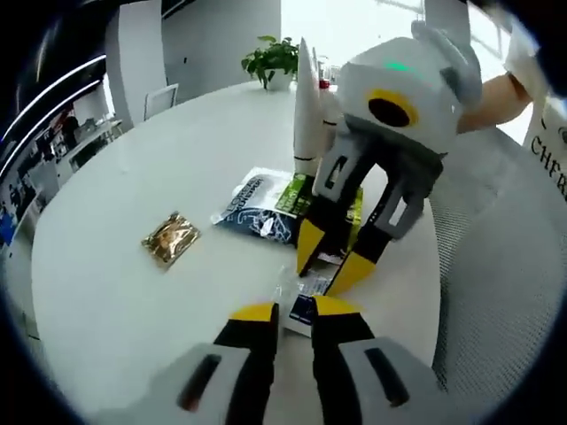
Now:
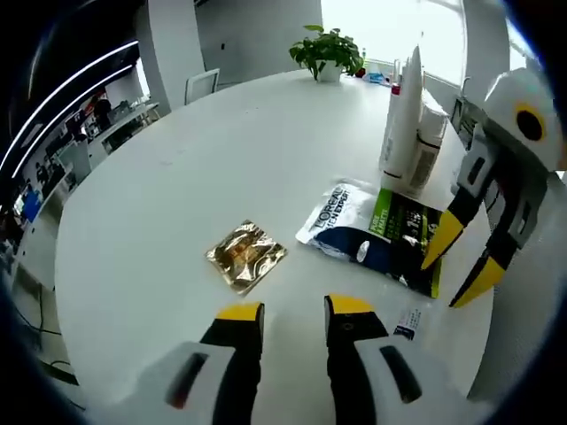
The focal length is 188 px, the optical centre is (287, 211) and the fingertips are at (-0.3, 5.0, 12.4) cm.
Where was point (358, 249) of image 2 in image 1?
[262, 225]
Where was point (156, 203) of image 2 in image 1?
[112, 207]
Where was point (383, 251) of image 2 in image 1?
[287, 226]
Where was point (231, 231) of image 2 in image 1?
[163, 222]
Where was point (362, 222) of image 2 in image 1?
[270, 203]
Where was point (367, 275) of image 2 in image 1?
[270, 247]
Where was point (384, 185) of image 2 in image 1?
[297, 169]
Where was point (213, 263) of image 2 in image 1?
[147, 248]
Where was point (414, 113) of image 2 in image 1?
[311, 105]
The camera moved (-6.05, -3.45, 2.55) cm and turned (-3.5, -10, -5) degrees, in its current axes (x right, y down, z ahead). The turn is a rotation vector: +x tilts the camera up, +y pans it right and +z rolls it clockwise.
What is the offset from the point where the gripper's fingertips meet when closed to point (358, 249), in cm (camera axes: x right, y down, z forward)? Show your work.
In image 1: (262, 225)
Lens distortion: too large to triangulate
Estimated depth ~ 16.7 cm
Right of the camera ~ 6.7 cm
Down from the camera ~ 3.6 cm
Offset = (right, down, depth) - fingertips = (6.7, 3.6, 16.7) - (-0.3, 5.0, 12.4) = (7.0, -1.4, 4.3) cm
Between the fingers? no
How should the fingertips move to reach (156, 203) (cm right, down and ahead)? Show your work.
In image 1: (112, 207)
Lens distortion: too large to triangulate
Estimated depth ~ 24.6 cm
Right of the camera ~ -21.0 cm
Down from the camera ~ -1.4 cm
Offset = (right, down, depth) - fingertips = (-21.0, -1.4, 24.6) - (-0.3, 5.0, 12.4) = (-20.7, -6.4, 12.2) cm
Between the fingers? no
